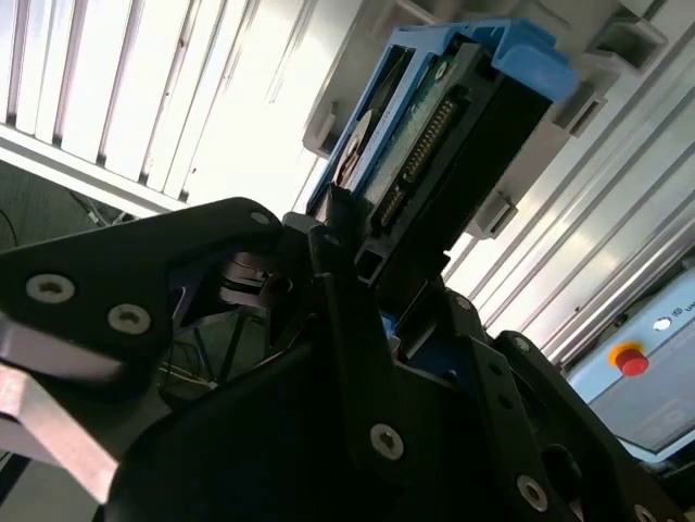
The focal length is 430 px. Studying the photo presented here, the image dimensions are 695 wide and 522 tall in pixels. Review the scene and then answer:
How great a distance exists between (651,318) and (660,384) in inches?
4.63

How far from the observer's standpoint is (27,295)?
6.3 cm

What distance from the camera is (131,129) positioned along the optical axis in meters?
0.387

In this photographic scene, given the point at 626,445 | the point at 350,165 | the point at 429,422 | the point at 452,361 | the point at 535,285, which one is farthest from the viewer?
the point at 626,445

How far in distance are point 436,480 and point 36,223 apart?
5.335 ft

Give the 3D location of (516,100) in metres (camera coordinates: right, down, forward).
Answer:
(0.039, -0.036, 0.099)

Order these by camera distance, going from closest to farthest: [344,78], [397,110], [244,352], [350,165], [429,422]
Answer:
[429,422]
[397,110]
[350,165]
[344,78]
[244,352]

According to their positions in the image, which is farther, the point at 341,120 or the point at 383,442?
the point at 341,120

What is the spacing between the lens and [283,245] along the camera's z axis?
0.112 m

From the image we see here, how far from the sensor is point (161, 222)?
9.2 cm

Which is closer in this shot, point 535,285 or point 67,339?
point 67,339

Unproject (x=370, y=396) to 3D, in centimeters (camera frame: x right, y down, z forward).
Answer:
(0.4, 2.3, 7.2)

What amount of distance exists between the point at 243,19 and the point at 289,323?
0.320 meters

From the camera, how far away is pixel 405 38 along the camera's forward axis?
0.589 ft

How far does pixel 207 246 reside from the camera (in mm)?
93

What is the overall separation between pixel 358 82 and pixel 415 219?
10.90 inches

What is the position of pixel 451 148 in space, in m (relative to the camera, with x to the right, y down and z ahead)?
(0.026, -0.028, 0.107)

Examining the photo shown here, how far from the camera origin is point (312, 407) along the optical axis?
7.4cm

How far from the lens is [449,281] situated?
468mm

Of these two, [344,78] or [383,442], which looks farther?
[344,78]

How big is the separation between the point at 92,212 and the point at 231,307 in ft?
4.699

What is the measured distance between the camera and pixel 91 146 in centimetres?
39.3

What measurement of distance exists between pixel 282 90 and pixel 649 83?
0.313 meters
